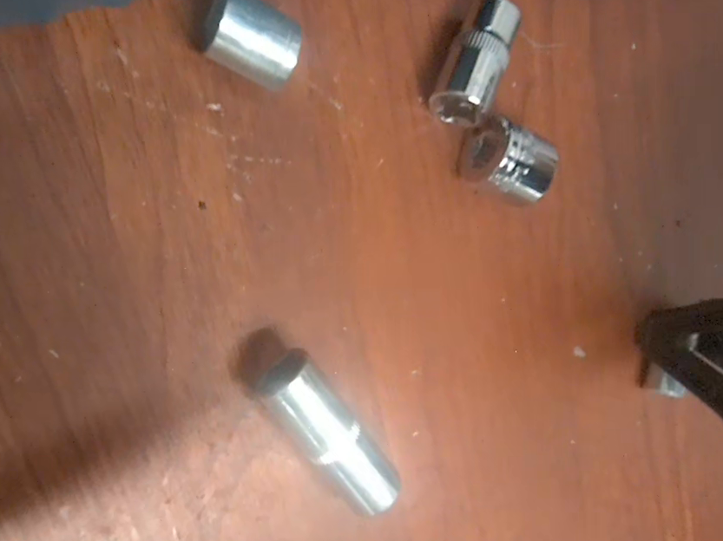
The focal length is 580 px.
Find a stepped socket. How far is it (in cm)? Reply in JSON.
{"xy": [330, 432], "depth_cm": 15.3}
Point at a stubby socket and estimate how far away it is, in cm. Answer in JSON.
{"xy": [254, 29], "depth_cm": 13.2}
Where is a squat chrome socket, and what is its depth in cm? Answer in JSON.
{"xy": [511, 161], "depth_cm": 16.6}
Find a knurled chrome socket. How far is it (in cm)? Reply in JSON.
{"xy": [471, 60], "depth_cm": 16.0}
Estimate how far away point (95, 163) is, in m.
0.132
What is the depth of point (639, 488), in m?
0.241
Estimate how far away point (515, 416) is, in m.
0.203
